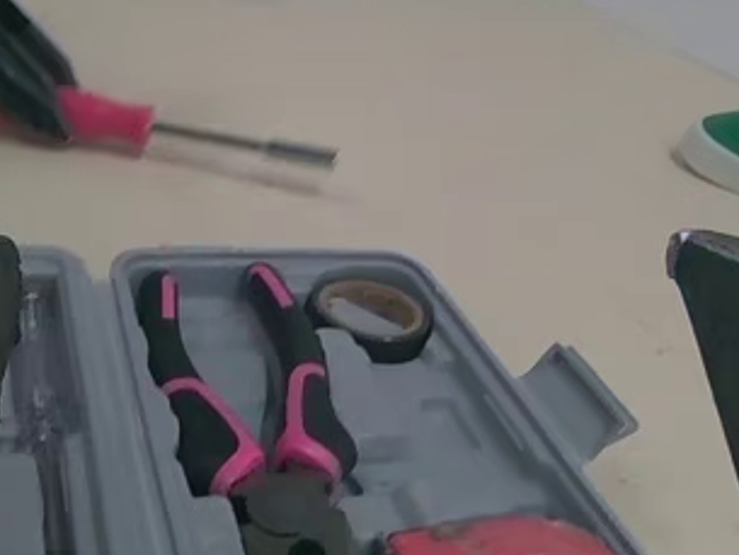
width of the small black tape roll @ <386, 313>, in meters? 0.044m
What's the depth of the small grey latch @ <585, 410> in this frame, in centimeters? Looks like 28.1cm.
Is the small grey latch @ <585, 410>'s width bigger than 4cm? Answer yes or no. no
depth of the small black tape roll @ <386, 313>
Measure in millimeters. I'd say 335mm.
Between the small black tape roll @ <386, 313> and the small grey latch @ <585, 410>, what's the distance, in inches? Roughly 3.1in in a straight line.
